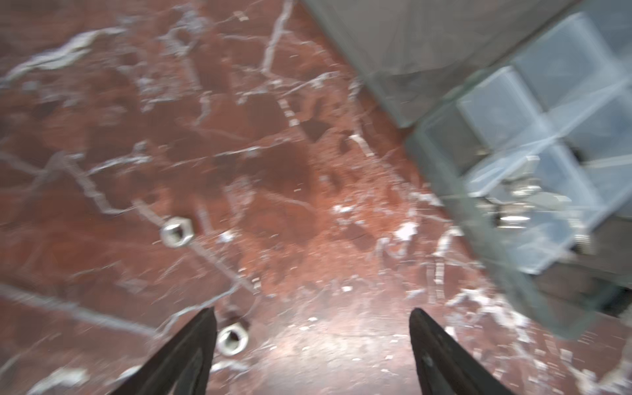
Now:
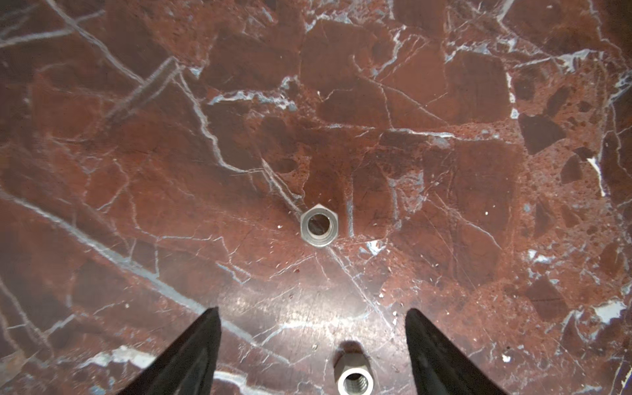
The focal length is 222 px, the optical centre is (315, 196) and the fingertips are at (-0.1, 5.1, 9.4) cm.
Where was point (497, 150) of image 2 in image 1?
[290, 147]
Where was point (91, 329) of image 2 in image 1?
[29, 364]
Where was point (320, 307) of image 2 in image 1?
[200, 292]
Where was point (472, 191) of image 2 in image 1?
[282, 178]
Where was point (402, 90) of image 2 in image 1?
[216, 129]
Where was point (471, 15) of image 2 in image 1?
[247, 73]
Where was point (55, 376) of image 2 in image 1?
out of view
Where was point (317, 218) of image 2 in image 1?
[176, 227]
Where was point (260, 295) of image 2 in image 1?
[153, 296]
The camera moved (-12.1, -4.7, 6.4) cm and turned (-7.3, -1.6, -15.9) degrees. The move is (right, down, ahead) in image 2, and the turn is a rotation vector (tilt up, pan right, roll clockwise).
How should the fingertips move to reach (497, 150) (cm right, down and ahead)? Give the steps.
Same point in image 1: (290, 147)
Lens distortion: small
Corrected for the turn = (290, 147) rotated by (7.3, 1.6, 15.9) degrees = (314, 112)
Shift in x = 314 − 497 = -183 px
Pixels from centre = 314 − 315 = -1 px
Depth = (focal length × move right − pixels from centre × move ahead) ÷ shift = (222 × (-12.1) − (-1) × 6.4) ÷ (-183) = (-2686.2 − (-6.4)) ÷ (-183) = -2679.8 ÷ (-183) = 14.6 cm
Right of the camera = (x − centre x) × depth ÷ focal length = (497 − 315) × 14.6 ÷ 222 = 12.0 cm
Down from the camera = (y − centre y) × depth ÷ focal length = (150 − 196) × 14.6 ÷ 222 = -3.0 cm
Offset = (right, down, depth) − fingertips = (12.0, -3.0, 14.6) − (-0.1, 5.1, 9.4) = (12.1, -8.1, 5.2) cm
Between the fingers? no
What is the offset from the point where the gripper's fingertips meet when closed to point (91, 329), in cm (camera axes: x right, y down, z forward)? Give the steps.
Same point in image 1: (29, 364)
Lens distortion: small
Corrected for the turn = (29, 364) rotated by (7.3, 1.6, 15.9) degrees = (33, 246)
Shift in y = 246 − 329 = -83 px
Pixels from centre = 246 − 196 = 50 px
Depth = (focal length × move down − pixels from centre × move ahead) ÷ shift = (222 × (-4.7) − 50 × 6.4) ÷ (-83) = (-1043.4 − 320) ÷ (-83) = -1363.4 ÷ (-83) = 16.4 cm
Right of the camera ≈ -16.6 cm
Down from the camera ≈ 9.2 cm
Offset = (right, down, depth) − fingertips = (-16.6, 9.2, 16.4) − (-0.1, 5.1, 9.4) = (-16.5, 4.1, 7.0) cm
Between the fingers? no
